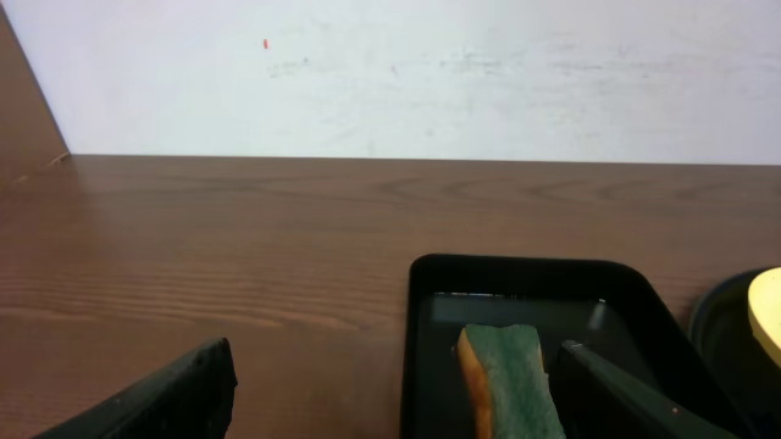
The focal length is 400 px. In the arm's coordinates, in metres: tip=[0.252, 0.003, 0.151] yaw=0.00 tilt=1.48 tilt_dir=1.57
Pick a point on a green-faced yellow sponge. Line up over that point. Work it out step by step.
Green-faced yellow sponge: at (500, 354)
Where the gripper would land: below the picture
Offset right in the picture: about 0.071 m
Offset up in the picture: about 0.110 m
Picture right, in the arm's axes = (cos(yaw), sin(yaw)) = (cos(0.00), sin(0.00)) = (1.000, 0.000)
Picture up, in the arm's axes = (-sin(yaw), cos(yaw)) = (0.000, 1.000)
Move = offset right * picture right + offset up * picture up = 0.071 * (1.000, 0.000) + 0.110 * (0.000, 1.000) = (0.071, 0.110) m
Target = tip + move = (0.252, 0.003) + (0.071, 0.110) = (0.323, 0.113) m
Length of the move = sqrt(0.071^2 + 0.110^2) = 0.131 m
Already lined up (within 0.02 m)? 0.131 >= 0.02, so no
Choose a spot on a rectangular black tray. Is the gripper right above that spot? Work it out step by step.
Rectangular black tray: at (590, 303)
Where the gripper would land: below the picture
Offset right in the picture: about 0.169 m
Offset up in the picture: about 0.187 m
Picture right, in the arm's axes = (cos(yaw), sin(yaw)) = (cos(0.00), sin(0.00)) = (1.000, 0.000)
Picture up, in the arm's axes = (-sin(yaw), cos(yaw)) = (0.000, 1.000)
Move = offset right * picture right + offset up * picture up = 0.169 * (1.000, 0.000) + 0.187 * (0.000, 1.000) = (0.169, 0.187) m
Target = tip + move = (0.252, 0.003) + (0.169, 0.187) = (0.421, 0.190) m
Length of the move = sqrt(0.169^2 + 0.187^2) = 0.252 m
Lined up (within 0.02 m)? 0.252 >= 0.02, so no
